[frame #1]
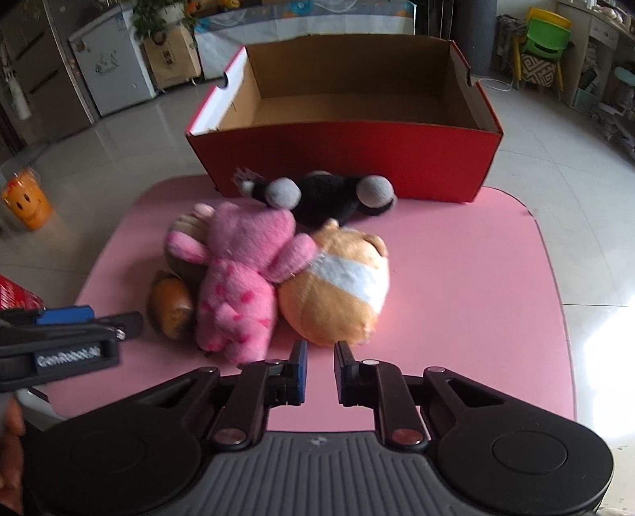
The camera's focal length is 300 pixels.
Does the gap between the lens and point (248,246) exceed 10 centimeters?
Yes.
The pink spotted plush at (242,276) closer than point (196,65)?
Yes.
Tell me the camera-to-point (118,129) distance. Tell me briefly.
Point (118,129) sits about 128.7 centimeters away.
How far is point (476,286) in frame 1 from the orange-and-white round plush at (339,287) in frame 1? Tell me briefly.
Roughly 13.5 centimeters.
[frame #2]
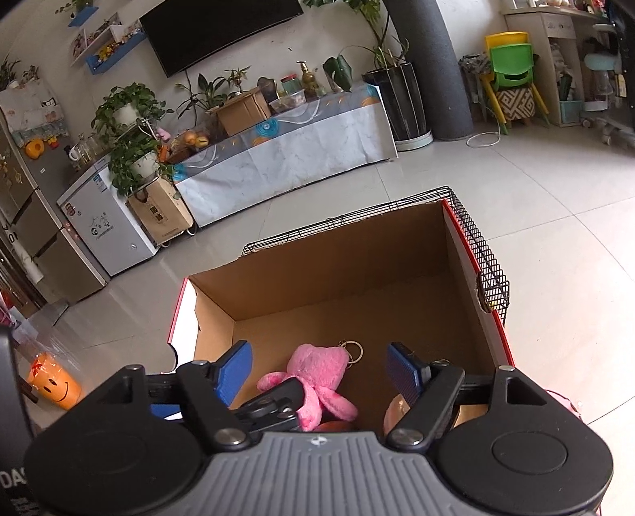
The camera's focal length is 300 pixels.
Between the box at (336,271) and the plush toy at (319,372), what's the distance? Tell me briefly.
Best guess: 12.3 centimeters.
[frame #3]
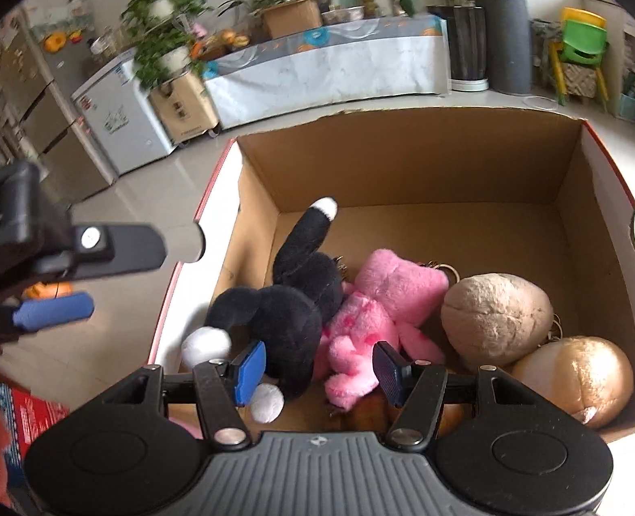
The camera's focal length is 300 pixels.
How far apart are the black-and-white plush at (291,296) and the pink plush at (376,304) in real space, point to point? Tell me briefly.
Approximately 6.3 centimeters.
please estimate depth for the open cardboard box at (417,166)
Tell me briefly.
25.7 centimeters or so.
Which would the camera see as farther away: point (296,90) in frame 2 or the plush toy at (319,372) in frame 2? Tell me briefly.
Point (296,90) in frame 2 lies farther out.
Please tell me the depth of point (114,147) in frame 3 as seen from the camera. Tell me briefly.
Roughly 150.8 centimeters from the viewpoint.
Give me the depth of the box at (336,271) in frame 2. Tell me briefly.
35.9 centimeters from the camera.
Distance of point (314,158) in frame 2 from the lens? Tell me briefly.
About 149.8 centimeters from the camera.
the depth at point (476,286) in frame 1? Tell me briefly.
Point (476,286) in frame 1 sits about 25.0 centimeters away.
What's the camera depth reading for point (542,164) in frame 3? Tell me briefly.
Looks like 21.3 centimeters.
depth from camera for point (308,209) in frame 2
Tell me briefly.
137.1 centimeters from the camera.
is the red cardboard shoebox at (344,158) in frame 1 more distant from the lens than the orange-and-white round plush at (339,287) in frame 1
Yes.
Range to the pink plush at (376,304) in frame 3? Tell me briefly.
Approximately 21.6 centimeters.
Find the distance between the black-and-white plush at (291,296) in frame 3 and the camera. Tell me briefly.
That's 19.9 centimeters.
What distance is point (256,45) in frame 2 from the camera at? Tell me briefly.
Its depth is about 139.5 centimeters.
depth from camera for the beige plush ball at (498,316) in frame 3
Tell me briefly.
Estimated at 15.3 centimeters.
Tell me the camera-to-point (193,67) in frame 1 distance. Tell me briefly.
134.0 centimeters or so.
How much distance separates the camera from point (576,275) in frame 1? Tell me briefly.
Approximately 51.4 centimeters.
